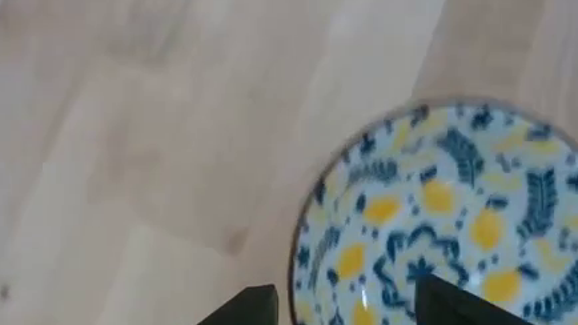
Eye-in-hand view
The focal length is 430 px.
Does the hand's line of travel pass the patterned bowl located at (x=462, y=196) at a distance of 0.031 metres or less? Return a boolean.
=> False
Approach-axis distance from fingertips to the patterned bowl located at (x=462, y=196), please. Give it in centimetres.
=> Something like 8.7 centimetres.
